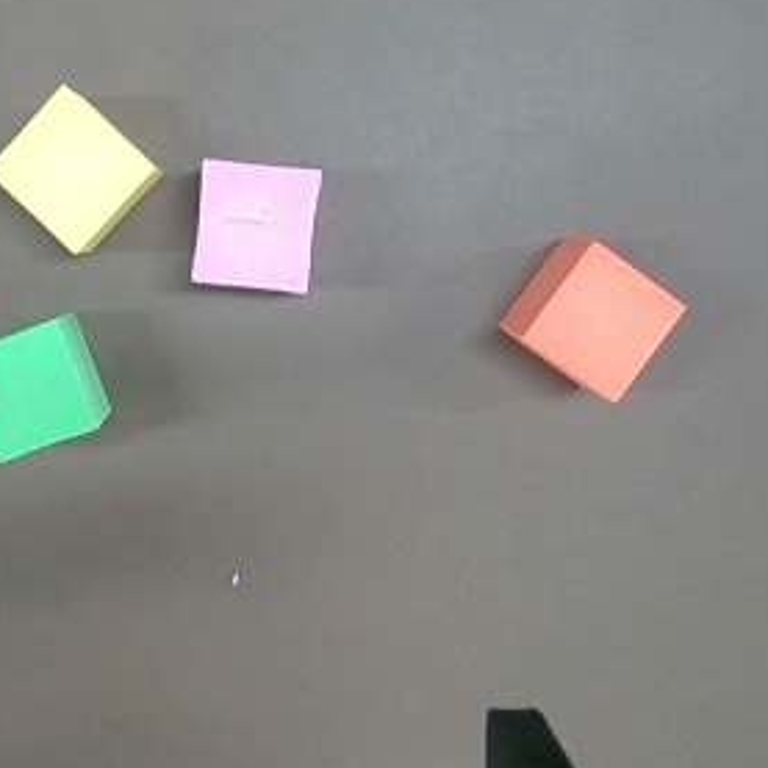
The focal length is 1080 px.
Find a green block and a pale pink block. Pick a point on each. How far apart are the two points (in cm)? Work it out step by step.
Green block: at (31, 384), depth ~ 55.4 cm
Pale pink block: at (253, 225), depth ~ 54.2 cm
Difference in the image plane ~ 13.9 cm
Depth difference = 55.4 - 54.2 = 1.2 cm
Straight-line distance = sqrt(difference in the image plane**2 + depth difference**2) = sqrt(13.9**2 + 1.2**2) = 14.0 cm
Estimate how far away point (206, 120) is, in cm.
59.5
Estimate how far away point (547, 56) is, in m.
0.58
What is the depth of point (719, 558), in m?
0.61
